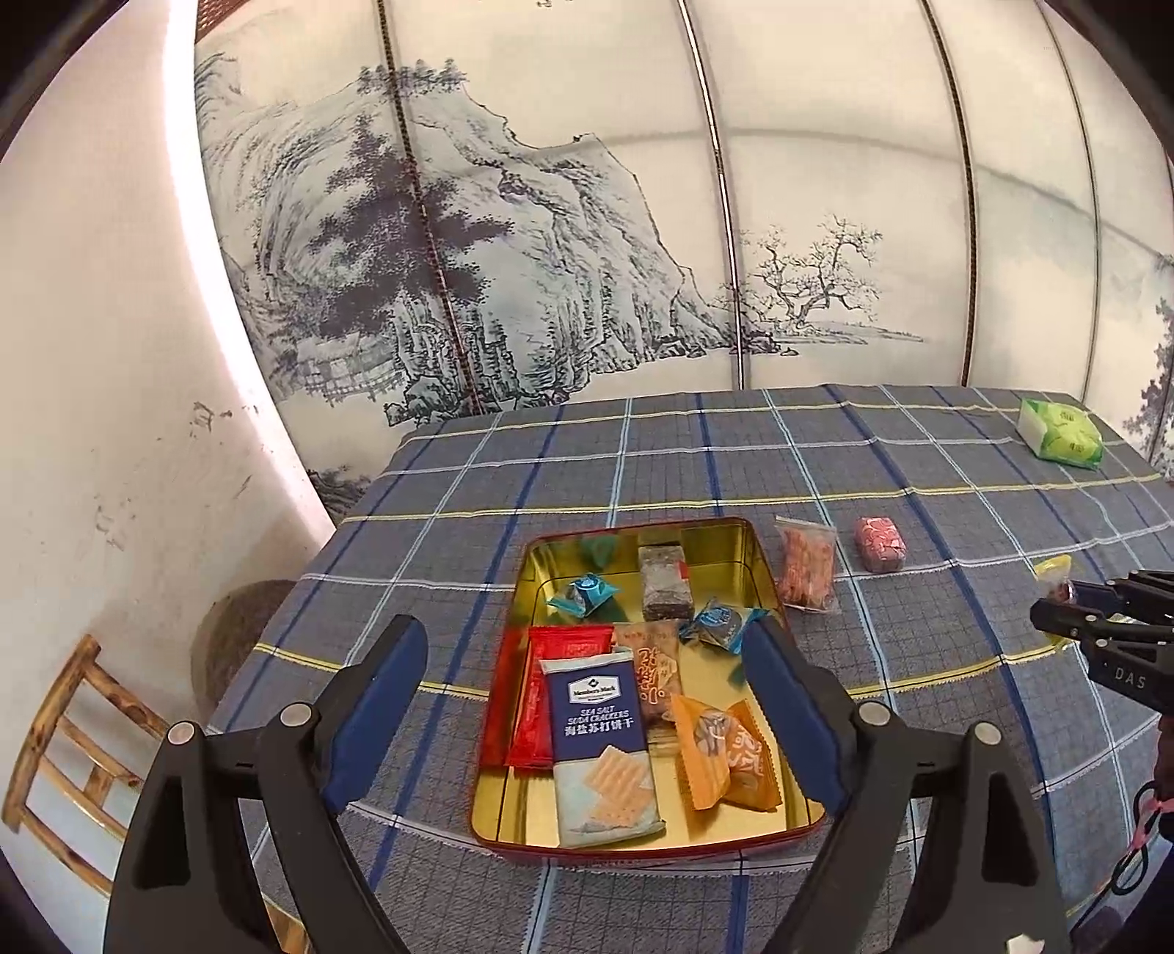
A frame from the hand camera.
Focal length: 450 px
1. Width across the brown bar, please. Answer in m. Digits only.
0.035
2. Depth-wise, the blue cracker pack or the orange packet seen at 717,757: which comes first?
orange packet
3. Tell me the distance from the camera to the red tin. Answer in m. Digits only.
0.308
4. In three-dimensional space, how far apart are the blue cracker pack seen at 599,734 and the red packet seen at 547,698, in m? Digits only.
0.050
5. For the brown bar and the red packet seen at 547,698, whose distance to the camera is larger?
brown bar
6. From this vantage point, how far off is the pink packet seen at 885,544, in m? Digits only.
0.309
